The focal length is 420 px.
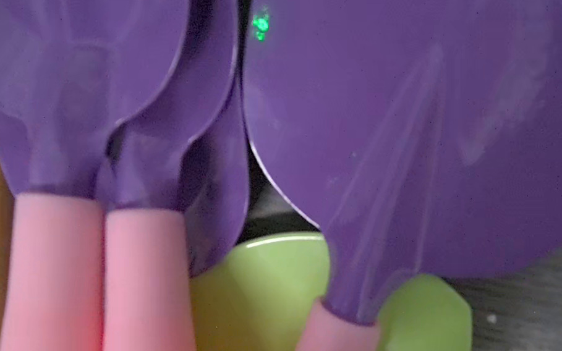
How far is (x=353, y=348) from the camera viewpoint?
0.082 metres

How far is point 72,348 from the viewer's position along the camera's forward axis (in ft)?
0.292

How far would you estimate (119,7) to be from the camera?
0.303 feet

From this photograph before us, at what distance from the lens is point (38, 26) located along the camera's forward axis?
0.100 meters

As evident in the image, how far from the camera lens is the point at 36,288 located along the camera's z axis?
3.56 inches

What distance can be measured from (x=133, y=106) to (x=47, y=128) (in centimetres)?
2.0

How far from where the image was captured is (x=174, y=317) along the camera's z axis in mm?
88

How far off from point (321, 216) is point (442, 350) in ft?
0.135

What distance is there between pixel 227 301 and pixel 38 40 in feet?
0.222

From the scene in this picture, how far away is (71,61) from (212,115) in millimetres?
32

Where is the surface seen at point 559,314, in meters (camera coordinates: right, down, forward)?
(0.065, 0.030, 0.087)

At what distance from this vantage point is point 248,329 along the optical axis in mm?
107

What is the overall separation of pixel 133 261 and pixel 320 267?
4.1 cm

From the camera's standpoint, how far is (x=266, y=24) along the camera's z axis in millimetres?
88

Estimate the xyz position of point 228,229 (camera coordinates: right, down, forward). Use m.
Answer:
(-0.012, 0.013, 0.099)

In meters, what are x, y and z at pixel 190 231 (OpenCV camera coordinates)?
(-0.021, 0.013, 0.101)

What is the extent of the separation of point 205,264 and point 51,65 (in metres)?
0.051

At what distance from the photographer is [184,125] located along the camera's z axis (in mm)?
96
